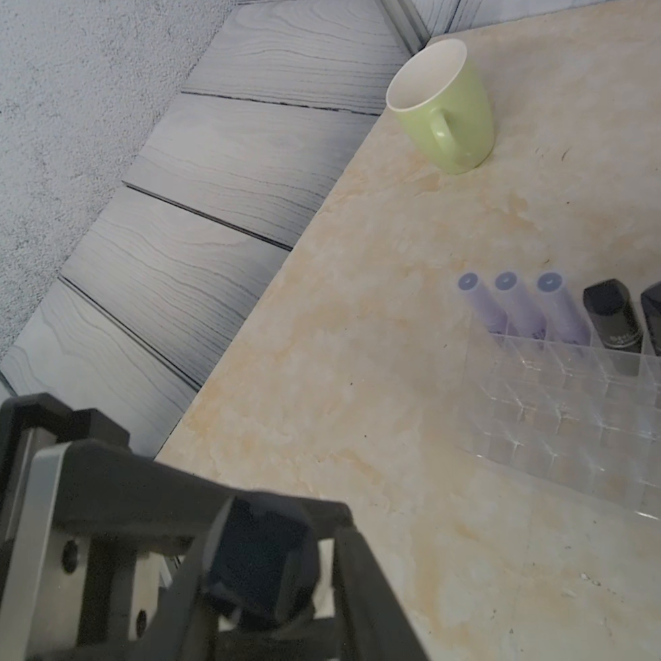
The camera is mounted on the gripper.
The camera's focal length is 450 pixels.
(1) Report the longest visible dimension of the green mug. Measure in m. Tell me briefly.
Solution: around 0.119 metres
